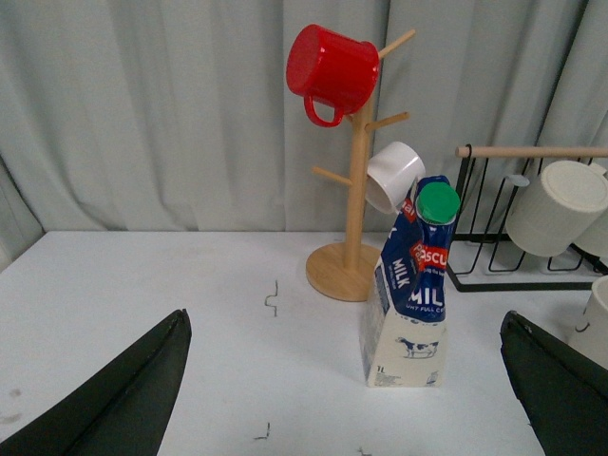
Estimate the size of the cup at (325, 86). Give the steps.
Physical size: about 8.3 cm
Endpoints: (314, 122), (343, 35)
Size in pixels = sqrt((343 - 314)^2 + (122 - 35)^2) = 92 px
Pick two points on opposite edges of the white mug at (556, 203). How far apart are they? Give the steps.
Physical size: about 8.0 cm
Endpoints: (533, 180), (584, 231)
Size in pixels = sqrt((584 - 533)^2 + (231 - 180)^2) = 72 px
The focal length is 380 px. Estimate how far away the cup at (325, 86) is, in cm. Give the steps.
Distance from the camera = focal length * physical size / size in pixels = 380 * 8.3 / 92 = 34.3 cm
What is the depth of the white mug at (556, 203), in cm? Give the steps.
Distance from the camera = focal length * physical size / size in pixels = 380 * 8.0 / 72 = 42.2 cm
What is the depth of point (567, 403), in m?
0.08
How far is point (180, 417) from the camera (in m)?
0.35
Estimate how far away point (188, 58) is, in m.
0.45
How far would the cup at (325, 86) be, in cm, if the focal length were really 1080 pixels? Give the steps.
Distance from the camera = focal length * physical size / size in pixels = 1080 * 8.3 / 92 = 97.4 cm
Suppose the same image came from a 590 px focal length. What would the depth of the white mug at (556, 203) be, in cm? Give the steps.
Distance from the camera = focal length * physical size / size in pixels = 590 * 8.0 / 72 = 65.6 cm
